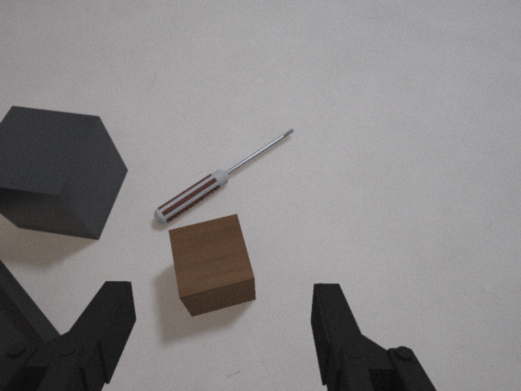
The arm's lateral step to align the jaws with the block at pixel (58,172) is ten centimetres to the left.
The gap between the jaw tips and the screwdriver at pixel (203,188) is about twelve centimetres.
Along where the gripper points, the separation between its tips and the block at pixel (58,172) is eight centimetres.
Depth aside, aligning with the point at (399,85) needs a move of fourteen centimetres to the right and six centimetres up.
Counting only the direction the gripper points, the point at (399,85) is ahead of the jaw tips by twenty-one centimetres.
To center on the block at pixel (212,265), the arm must translate left.
